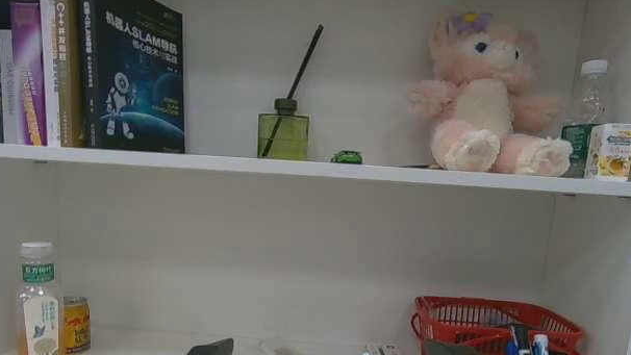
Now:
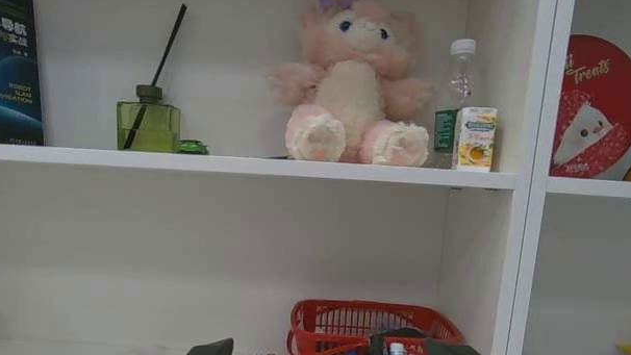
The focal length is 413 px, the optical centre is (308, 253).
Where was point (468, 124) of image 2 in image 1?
[609, 138]
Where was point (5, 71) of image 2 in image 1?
[162, 86]
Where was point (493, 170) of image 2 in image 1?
[630, 180]
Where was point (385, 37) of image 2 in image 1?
[517, 57]
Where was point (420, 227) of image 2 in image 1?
[527, 230]
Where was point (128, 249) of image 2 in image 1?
[255, 248]
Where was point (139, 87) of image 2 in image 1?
[277, 101]
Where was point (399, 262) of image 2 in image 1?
[506, 263]
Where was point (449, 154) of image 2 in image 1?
[579, 164]
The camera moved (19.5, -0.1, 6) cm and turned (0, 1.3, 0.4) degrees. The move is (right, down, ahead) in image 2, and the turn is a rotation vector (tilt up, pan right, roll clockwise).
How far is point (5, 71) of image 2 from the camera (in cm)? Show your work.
Same point in image 1: (162, 86)
Lens distortion: small
Corrected for the turn = (162, 86) rotated by (0, -1.3, -0.4) degrees = (150, 86)
Disparity in x = 150 - 5 = 145 px
Pixels from centre = 150 - 308 = -158 px
Depth = (focal length × move right - pixels from centre × move ahead) / disparity = (413 × 19.5 - (-158) × 6) / 145 = (8053.5 - (-948)) / 145 = 9001.5 / 145 = 62.1 cm
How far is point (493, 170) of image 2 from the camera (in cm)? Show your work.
Same point in image 1: (630, 180)
Lens distortion: small
Corrected for the turn = (630, 180) rotated by (0, -1.3, -0.4) degrees = (615, 179)
Disparity in x = 615 - 493 = 122 px
Pixels from centre = 615 - 308 = 307 px
Depth = (focal length × move right - pixels from centre × move ahead) / disparity = (413 × 19.5 - 307 × 6) / 122 = (8053.5 - 1842) / 122 = 6211.5 / 122 = 50.9 cm
